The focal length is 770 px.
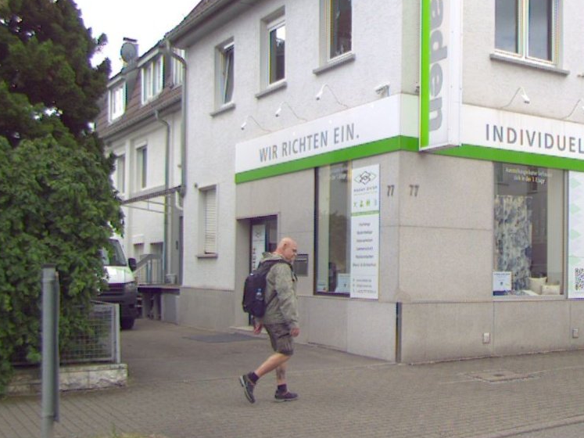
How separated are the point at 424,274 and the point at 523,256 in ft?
10.6

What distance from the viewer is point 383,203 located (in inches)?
457

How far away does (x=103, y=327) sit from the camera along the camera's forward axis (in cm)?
974

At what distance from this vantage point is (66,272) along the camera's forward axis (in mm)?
9040

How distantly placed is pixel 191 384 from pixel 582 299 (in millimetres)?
7584

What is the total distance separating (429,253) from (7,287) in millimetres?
5951

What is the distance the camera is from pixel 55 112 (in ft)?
41.7

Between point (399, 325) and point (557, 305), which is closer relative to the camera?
point (399, 325)

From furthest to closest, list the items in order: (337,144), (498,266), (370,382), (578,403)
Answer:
(498,266), (337,144), (370,382), (578,403)

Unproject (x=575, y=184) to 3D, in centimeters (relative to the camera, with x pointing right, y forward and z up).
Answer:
(505, 1325, 59)

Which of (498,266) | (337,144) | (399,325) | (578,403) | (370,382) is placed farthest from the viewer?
(498,266)

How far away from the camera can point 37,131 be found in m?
10.7

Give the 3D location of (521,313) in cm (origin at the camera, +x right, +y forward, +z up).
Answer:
(384, 1247, -151)

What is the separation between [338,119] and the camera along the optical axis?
12.8 metres

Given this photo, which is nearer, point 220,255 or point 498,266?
point 498,266

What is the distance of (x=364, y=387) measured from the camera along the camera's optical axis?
898 cm

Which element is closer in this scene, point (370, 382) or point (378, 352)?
point (370, 382)

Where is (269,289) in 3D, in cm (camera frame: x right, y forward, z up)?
(-22, 821, -73)

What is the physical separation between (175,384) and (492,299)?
5.59 m

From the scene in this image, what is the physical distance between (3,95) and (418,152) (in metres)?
5.74

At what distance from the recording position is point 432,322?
11552 millimetres

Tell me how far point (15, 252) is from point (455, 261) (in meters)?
6.36

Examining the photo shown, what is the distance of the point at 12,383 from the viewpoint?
8.84 m
